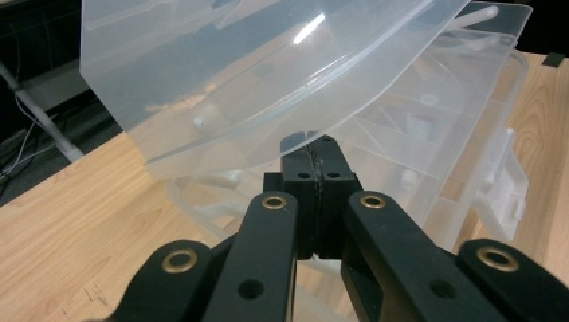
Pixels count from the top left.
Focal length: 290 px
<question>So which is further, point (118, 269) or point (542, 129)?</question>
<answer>point (542, 129)</answer>
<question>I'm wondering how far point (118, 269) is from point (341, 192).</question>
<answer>28.0 centimetres</answer>
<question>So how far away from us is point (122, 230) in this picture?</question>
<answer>31.3 centimetres</answer>
